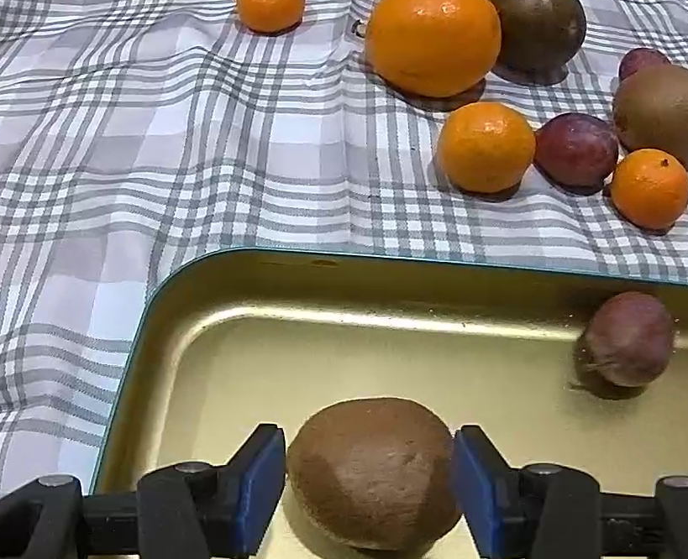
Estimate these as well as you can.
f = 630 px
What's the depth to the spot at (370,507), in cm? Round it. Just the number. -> 17
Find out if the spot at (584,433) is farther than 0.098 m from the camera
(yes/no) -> yes
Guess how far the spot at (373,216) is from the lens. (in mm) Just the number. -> 280
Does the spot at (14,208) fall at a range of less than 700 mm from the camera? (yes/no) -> yes
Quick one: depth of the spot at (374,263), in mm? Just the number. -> 249
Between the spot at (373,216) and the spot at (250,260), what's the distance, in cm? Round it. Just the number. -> 6
